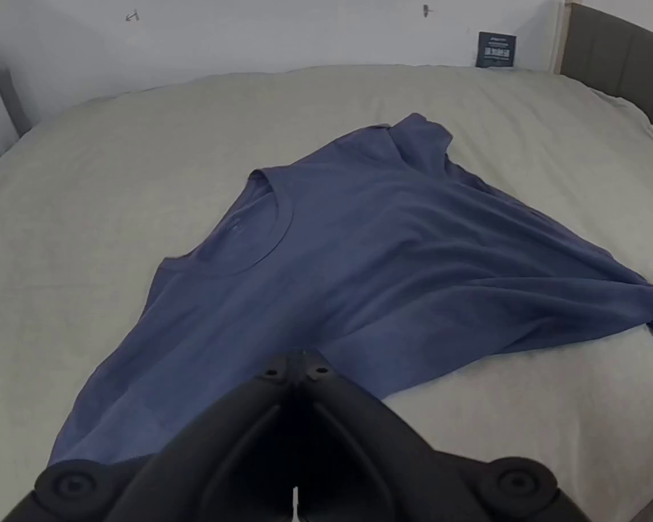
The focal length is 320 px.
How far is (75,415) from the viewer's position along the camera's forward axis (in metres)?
0.221

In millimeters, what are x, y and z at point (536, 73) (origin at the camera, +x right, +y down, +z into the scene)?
(784, -636, 886)

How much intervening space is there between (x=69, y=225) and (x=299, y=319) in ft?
1.354

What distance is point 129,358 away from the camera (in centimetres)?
26.4

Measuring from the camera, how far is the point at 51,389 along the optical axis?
24.7 centimetres

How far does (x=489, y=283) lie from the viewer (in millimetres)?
321

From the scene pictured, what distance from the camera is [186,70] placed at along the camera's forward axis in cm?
89.4

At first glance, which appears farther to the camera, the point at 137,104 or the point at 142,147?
the point at 137,104

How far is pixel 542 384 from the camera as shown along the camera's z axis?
0.263 meters

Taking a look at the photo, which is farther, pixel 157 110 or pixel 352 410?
pixel 157 110

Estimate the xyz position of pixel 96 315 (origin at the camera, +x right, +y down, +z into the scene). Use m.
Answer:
(-0.262, 0.072, 0.310)

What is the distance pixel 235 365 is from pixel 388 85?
0.753 meters

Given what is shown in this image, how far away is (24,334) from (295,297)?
35.1 cm

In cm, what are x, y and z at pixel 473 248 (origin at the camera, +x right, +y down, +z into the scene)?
(16.4, -1.0, 34.2)

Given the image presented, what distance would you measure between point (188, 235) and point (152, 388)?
0.680 ft

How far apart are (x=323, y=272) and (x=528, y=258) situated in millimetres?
246

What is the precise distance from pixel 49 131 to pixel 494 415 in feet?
3.912

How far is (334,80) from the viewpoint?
0.782m

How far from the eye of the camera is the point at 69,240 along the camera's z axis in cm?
38.5

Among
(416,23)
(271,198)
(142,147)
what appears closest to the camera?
(271,198)

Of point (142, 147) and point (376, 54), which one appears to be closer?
point (142, 147)

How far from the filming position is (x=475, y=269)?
0.331 m

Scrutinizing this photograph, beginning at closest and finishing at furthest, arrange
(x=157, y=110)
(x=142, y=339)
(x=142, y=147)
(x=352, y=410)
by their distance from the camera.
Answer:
(x=352, y=410) < (x=142, y=339) < (x=142, y=147) < (x=157, y=110)
